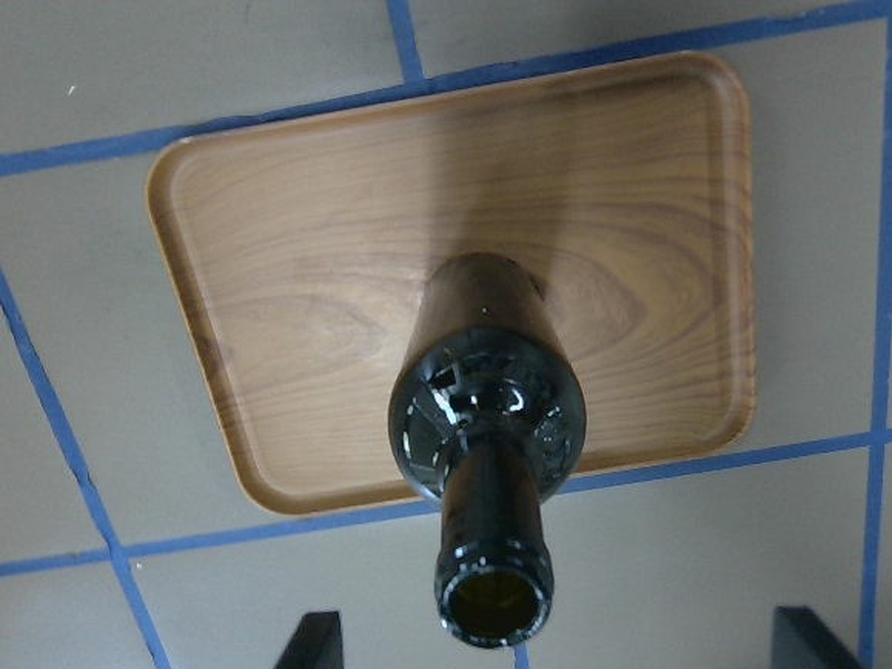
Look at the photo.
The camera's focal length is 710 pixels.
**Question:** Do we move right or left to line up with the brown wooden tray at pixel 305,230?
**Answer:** Left.

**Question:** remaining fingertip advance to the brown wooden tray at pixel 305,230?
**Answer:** ~9.2 in.

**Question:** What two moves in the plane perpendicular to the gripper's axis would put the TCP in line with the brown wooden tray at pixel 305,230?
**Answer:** 4.6 in left, 4.2 in up.

